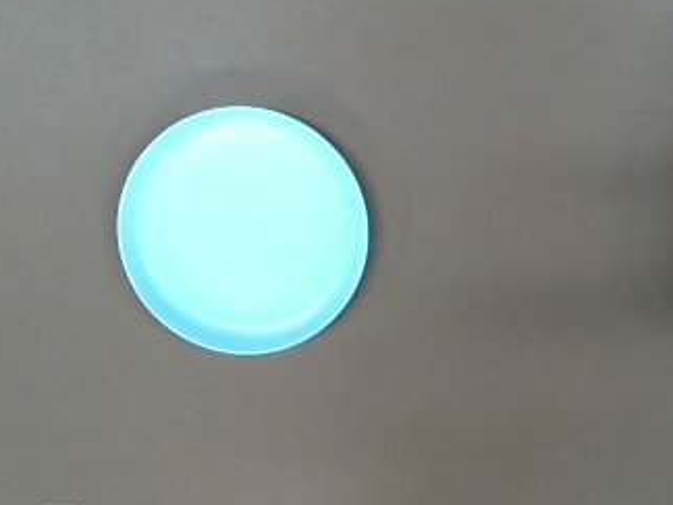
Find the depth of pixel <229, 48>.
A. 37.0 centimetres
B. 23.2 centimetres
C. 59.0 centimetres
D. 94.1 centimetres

C

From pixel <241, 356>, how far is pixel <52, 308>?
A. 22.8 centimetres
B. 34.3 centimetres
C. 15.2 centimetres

C

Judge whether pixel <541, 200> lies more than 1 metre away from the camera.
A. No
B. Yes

A

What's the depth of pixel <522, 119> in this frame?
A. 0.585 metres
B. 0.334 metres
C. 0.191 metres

A

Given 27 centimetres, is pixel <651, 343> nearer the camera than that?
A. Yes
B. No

B

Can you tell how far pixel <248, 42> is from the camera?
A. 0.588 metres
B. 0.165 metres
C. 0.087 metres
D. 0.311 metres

A

